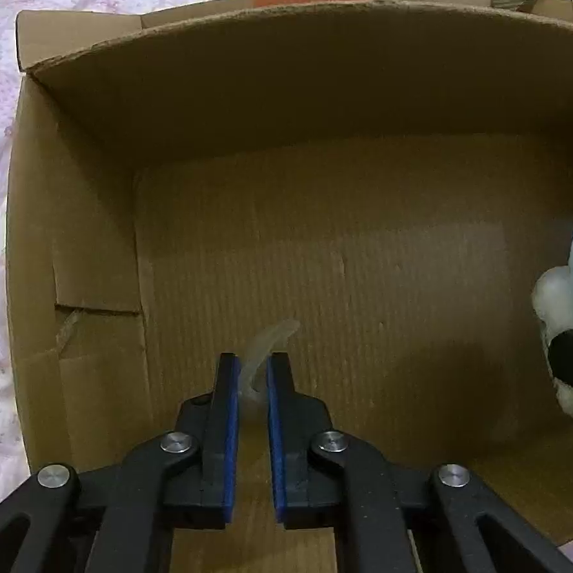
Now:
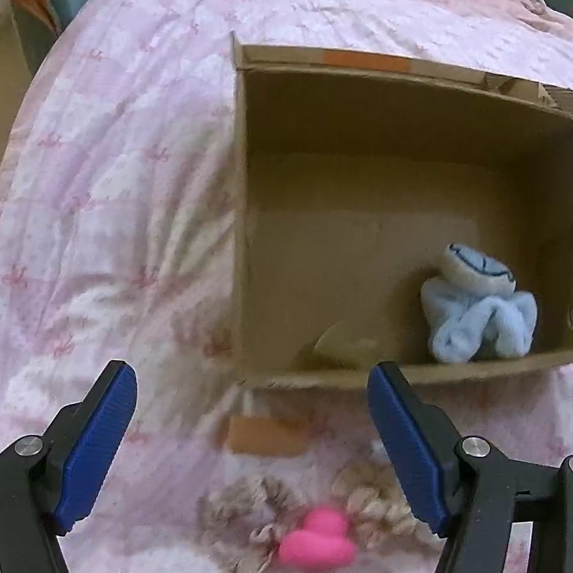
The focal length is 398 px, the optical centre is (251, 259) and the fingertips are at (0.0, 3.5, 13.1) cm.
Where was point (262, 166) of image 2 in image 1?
[162, 184]
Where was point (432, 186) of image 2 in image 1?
[429, 177]
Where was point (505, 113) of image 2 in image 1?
[535, 46]
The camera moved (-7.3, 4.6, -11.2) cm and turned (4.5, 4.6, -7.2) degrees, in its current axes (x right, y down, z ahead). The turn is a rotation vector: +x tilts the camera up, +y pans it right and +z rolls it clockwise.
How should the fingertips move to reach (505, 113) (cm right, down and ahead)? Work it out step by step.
In image 1: (535, 46)
Lens distortion: too large to triangulate
Depth ≈ 23.9 cm
Right of the camera ≈ 19.0 cm
Down from the camera ≈ -10.9 cm
From the fingertips = (right, down, depth) - fingertips = (19.0, -10.9, 23.9) - (0.0, 3.5, 13.1) = (19.0, -14.4, 10.8) cm
If I closed now, would that point be between the fingertips? no
